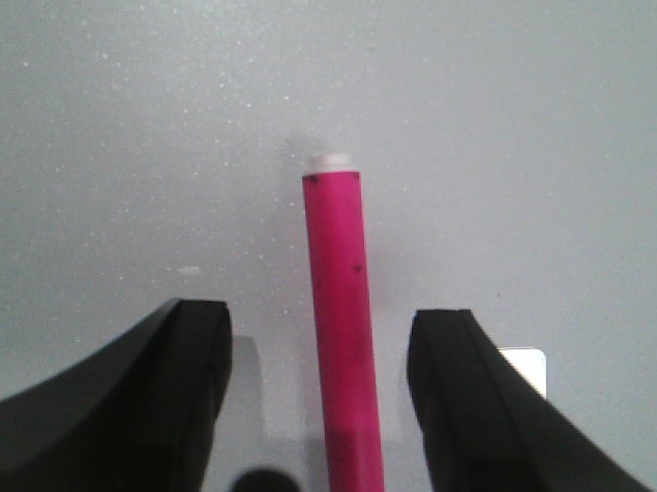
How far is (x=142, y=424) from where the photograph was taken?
78mm

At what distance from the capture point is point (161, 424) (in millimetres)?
78

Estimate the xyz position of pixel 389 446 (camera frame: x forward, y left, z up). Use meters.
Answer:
(0.154, -0.018, -0.059)

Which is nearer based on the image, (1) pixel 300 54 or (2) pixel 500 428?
(2) pixel 500 428

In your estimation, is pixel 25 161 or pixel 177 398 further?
pixel 25 161

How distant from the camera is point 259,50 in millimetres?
142

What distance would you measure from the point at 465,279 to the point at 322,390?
0.053 m

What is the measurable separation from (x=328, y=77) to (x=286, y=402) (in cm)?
9.5

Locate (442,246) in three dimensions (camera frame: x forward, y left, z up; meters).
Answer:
(0.150, -0.034, 0.000)

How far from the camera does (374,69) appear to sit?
14.5 centimetres

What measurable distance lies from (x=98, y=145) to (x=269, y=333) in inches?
2.80

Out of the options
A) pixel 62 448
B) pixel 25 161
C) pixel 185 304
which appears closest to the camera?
pixel 62 448

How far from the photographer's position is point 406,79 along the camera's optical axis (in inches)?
5.75

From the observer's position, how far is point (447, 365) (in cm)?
9.3

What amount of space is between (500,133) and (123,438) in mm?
125

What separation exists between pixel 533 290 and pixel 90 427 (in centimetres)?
12.6

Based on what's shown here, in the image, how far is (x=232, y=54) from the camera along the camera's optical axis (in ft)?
0.465

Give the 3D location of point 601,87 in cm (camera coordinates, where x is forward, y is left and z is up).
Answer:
(15.1, -8.1, 4.7)

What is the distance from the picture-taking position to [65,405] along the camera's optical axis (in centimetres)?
7.3

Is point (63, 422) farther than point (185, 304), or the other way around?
point (185, 304)

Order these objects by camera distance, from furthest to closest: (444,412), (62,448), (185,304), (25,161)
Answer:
(25,161)
(185,304)
(444,412)
(62,448)

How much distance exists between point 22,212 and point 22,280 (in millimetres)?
19

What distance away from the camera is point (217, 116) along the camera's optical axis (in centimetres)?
14.3
